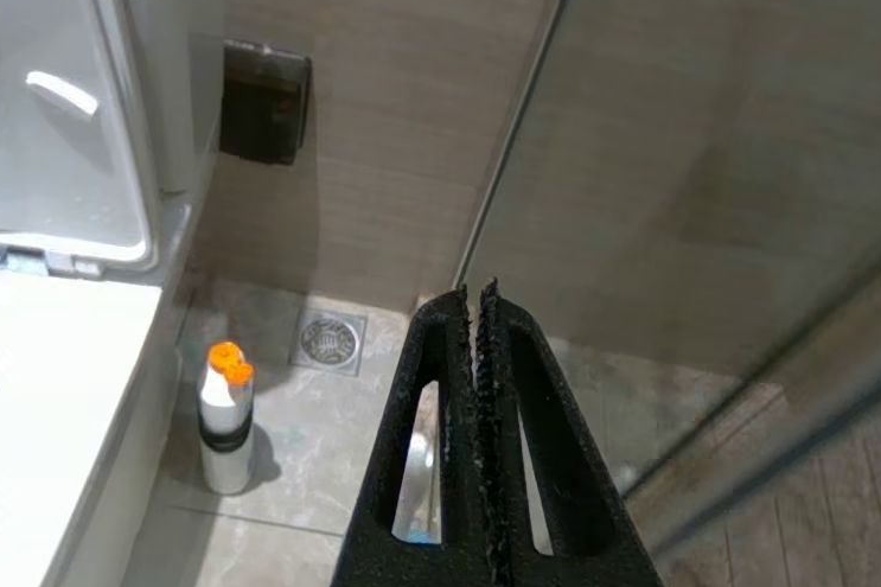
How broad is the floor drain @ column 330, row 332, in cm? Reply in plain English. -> The floor drain @ column 330, row 332 is approximately 9.4 cm in width.
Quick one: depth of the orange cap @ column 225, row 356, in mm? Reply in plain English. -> From the lens, the orange cap @ column 225, row 356 is about 778 mm away.
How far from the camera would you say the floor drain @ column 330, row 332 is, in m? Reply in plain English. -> In this image, the depth of the floor drain @ column 330, row 332 is roughly 1.138 m.
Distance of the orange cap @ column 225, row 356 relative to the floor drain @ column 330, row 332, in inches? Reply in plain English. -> The estimated distance from the orange cap @ column 225, row 356 to the floor drain @ column 330, row 332 is 14.5 in.
